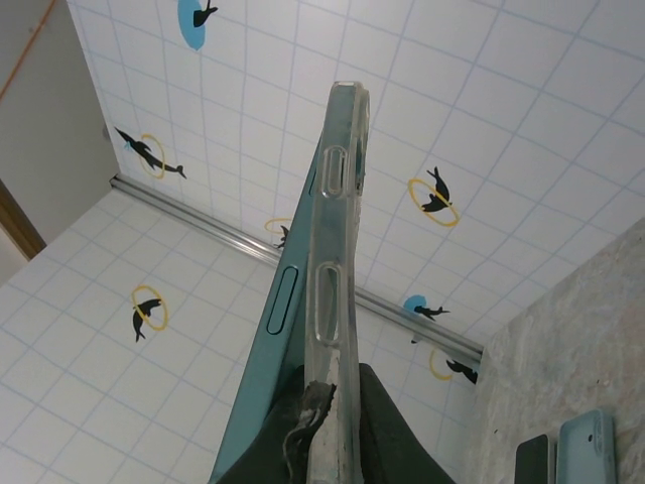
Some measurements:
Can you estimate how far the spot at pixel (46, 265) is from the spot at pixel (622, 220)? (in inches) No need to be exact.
The distance is about 41 inches.

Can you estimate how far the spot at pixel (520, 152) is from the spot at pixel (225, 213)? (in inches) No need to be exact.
The distance is about 25 inches.

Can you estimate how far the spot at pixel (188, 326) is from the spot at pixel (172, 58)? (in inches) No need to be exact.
The distance is about 20 inches.

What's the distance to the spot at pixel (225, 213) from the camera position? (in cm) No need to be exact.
Approximately 91 centimetres.

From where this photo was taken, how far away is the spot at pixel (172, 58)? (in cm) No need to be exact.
Estimated at 65 centimetres.

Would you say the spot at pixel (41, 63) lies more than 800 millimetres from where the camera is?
yes

